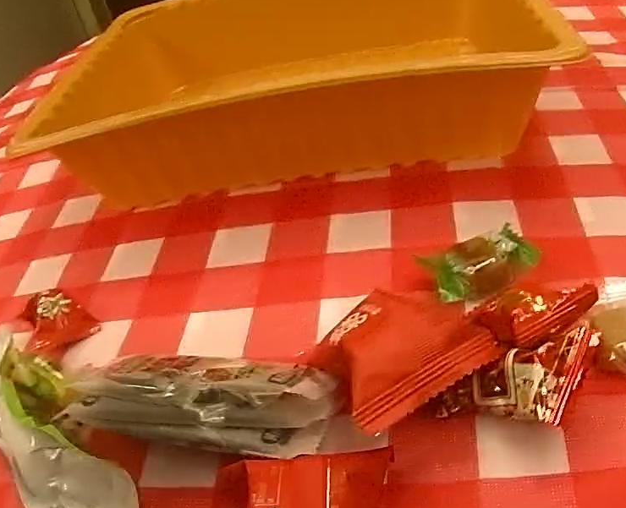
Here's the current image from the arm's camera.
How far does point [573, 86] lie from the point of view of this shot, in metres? 0.350 m
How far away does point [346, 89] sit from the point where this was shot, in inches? 10.6 in
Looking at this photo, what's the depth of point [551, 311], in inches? 7.5 in
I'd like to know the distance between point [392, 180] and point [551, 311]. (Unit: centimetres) 13.1 cm
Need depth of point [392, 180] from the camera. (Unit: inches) 12.0 in
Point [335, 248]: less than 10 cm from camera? no
